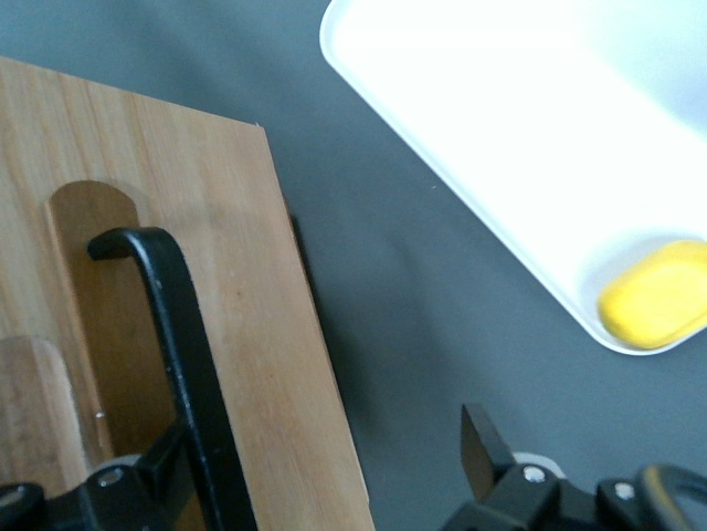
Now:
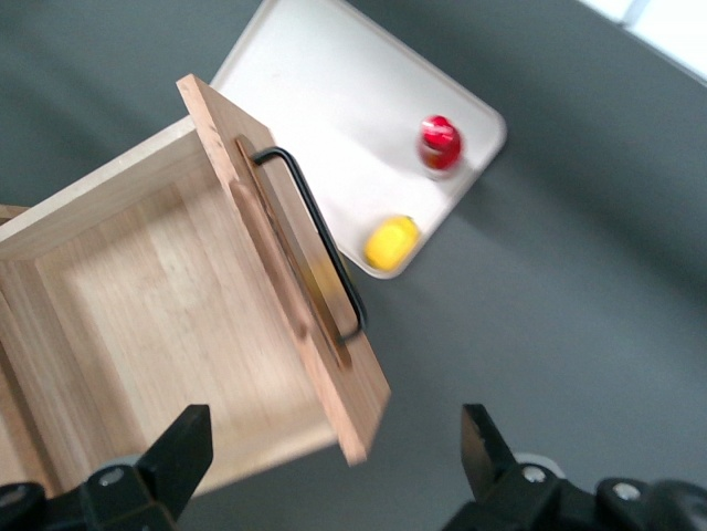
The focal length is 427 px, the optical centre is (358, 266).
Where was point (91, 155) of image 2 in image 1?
[199, 83]
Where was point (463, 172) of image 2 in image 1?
out of view
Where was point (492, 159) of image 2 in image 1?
out of view
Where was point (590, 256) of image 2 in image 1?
out of view
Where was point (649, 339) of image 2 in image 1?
out of view
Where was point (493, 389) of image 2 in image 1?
out of view
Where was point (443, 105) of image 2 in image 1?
out of view
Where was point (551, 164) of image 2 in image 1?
out of view
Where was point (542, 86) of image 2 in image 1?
out of view
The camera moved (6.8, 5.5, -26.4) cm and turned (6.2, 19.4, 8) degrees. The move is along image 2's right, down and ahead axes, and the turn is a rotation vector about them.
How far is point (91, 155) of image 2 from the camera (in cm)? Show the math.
Same point in image 1: (199, 83)
Lens distortion: small
Without the rotation = (199, 83) rotated by (-6.2, -19.4, -8) degrees = (-13, 140)
Shift in x = -13 - 91 = -104 px
Pixels from centre = -13 - 358 = -371 px
Depth = (focal length · move right - pixels from centre · move ahead) / shift = (427 · 6.8 - (-371) · (-26.4)) / (-104) = (2903.6 - 9794.4) / (-104) = -6890.8 / (-104) = 66.3 cm
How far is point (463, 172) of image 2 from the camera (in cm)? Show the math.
Same point in image 1: out of view, so can't triangulate
Depth ≈ 56.9 cm
